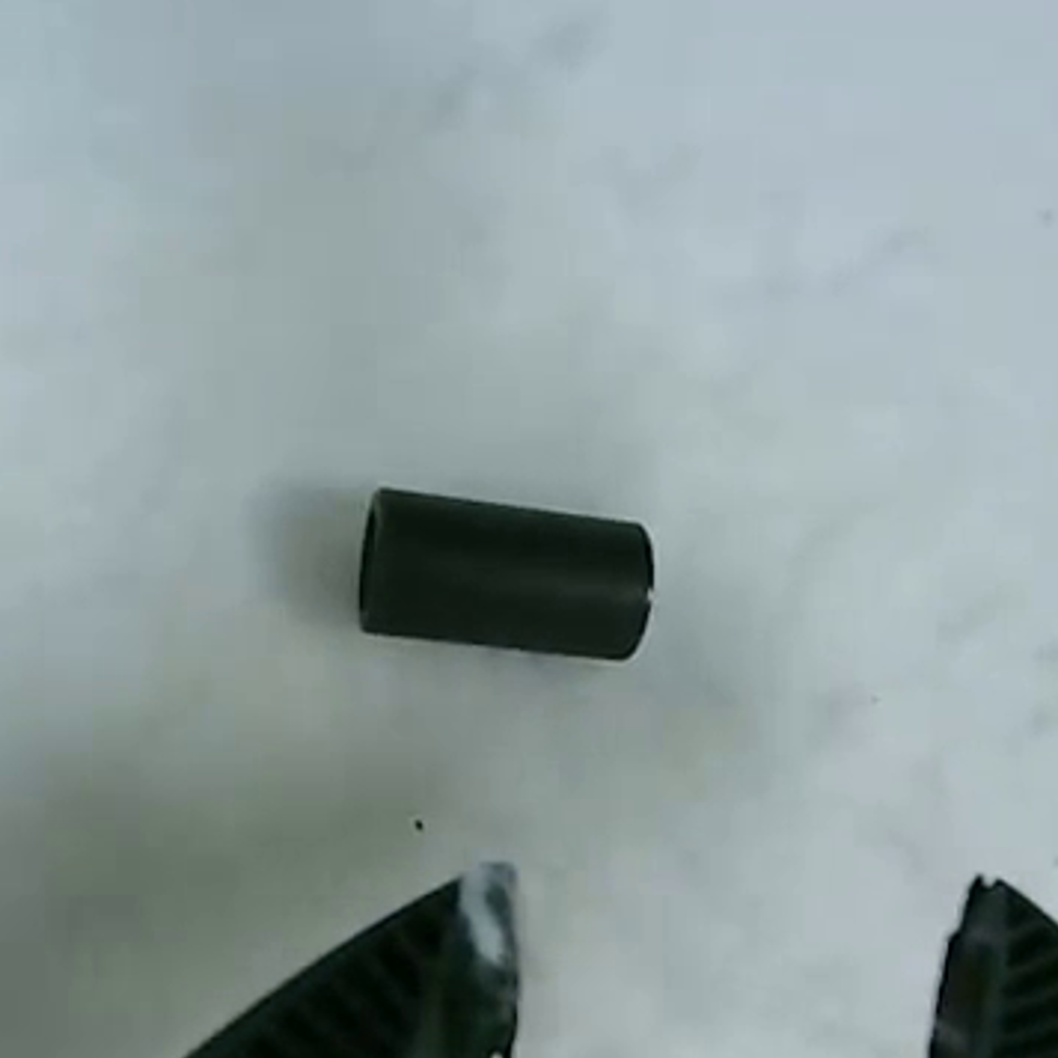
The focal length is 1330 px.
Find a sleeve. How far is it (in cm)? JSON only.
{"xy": [503, 575], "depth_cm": 16.3}
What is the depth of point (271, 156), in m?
0.18
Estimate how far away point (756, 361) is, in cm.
19.8
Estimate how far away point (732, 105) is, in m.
0.21
